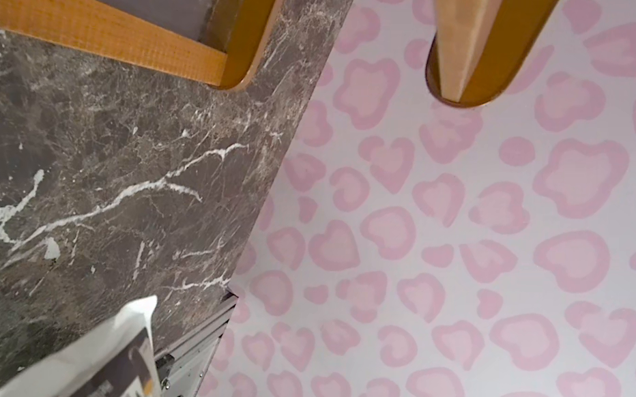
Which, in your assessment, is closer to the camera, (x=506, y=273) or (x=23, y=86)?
(x=23, y=86)

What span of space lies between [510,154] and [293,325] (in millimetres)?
367

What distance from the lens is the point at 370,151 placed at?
2.314ft

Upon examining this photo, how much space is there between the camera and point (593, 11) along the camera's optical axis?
0.642 metres

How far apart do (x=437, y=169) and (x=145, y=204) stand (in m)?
0.456

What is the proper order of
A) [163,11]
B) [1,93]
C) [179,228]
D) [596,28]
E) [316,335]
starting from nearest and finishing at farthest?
[1,93] → [163,11] → [179,228] → [596,28] → [316,335]

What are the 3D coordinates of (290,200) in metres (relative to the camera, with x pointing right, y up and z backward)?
(-0.048, -0.005, -0.735)

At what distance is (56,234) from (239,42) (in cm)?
16.2

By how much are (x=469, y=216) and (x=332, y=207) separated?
0.572ft

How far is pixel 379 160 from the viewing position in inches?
27.70

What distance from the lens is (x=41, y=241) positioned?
230 mm

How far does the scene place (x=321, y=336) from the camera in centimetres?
74.4

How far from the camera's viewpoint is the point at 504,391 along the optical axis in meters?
0.695

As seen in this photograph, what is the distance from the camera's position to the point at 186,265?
0.465m

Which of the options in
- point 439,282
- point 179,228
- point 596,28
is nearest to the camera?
point 179,228

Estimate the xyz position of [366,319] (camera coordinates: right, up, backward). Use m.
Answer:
(0.065, -0.172, -0.727)

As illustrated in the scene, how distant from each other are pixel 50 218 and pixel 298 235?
522 mm

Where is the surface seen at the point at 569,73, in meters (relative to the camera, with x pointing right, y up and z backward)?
(0.270, 0.129, -0.651)

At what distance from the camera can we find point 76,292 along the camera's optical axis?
28.7 cm

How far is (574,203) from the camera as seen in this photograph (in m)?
0.661

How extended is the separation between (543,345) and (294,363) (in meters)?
0.330

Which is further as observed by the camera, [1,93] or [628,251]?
[628,251]

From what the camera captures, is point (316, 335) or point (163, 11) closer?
point (163, 11)
